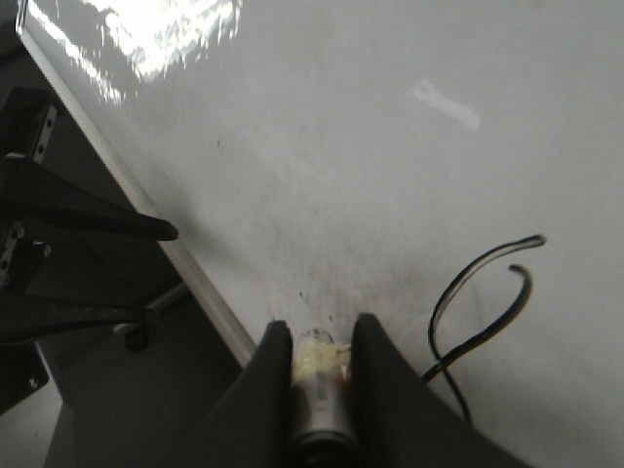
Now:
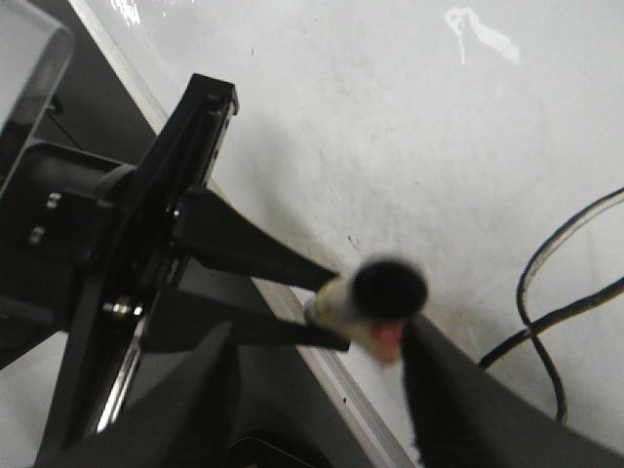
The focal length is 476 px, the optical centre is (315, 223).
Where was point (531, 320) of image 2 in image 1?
[441, 355]
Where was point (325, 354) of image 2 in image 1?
hidden
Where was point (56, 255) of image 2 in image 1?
moved
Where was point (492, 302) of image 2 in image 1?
[412, 343]
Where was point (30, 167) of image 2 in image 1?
moved
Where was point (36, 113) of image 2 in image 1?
moved
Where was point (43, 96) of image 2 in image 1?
moved
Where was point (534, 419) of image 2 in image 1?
on the gripper
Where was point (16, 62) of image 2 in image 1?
moved
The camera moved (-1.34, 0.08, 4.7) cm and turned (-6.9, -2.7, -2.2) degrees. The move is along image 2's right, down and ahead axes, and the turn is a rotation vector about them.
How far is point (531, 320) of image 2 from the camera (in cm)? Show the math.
Same point in image 1: (441, 355)
Lens distortion: small
With the camera's turn undone = (441, 355) rotated by (6.9, 2.7, 2.2) degrees = (458, 301)
Shift in x = 458 - 531 = -73 px
Pixels from centre = 458 - 315 = 143 px
Depth = (focal length × move right - pixels from centre × move ahead) / shift = (476 × (-1.34) - 143 × 4.7) / (-73) = (-637.84 - 672.1) / (-73) = -1309.94 / (-73) = 17.9 cm
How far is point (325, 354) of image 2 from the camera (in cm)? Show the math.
Same point in image 1: hidden, so can't triangulate
Depth by eye ≈ 26.7 cm
